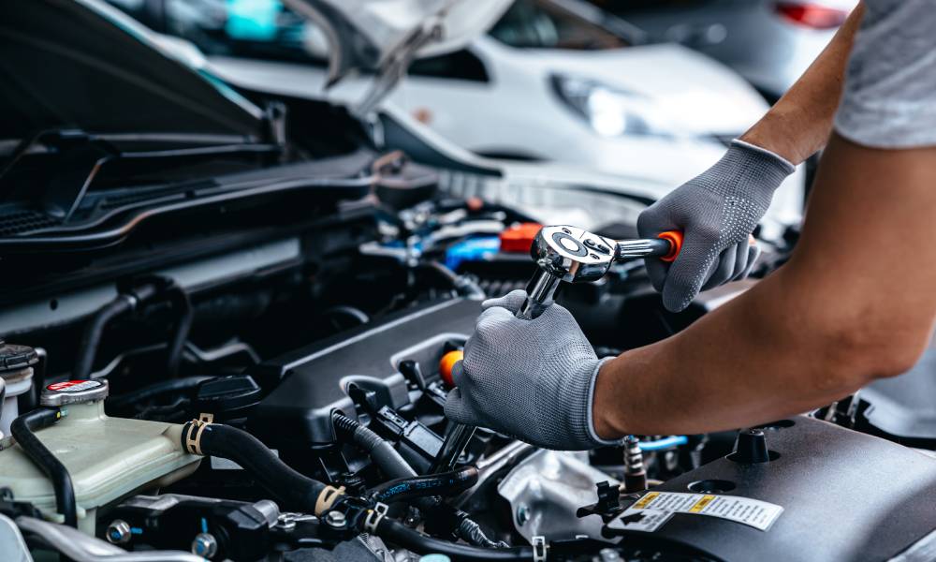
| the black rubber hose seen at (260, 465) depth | 116 centimetres |
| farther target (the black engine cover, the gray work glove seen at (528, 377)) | the black engine cover |
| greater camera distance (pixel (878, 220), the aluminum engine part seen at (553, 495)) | the aluminum engine part seen at (553, 495) |
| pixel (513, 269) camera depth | 166 centimetres |
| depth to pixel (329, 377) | 131 centimetres |
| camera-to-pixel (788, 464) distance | 121 centimetres |
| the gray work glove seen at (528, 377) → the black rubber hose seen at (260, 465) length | 24 centimetres |
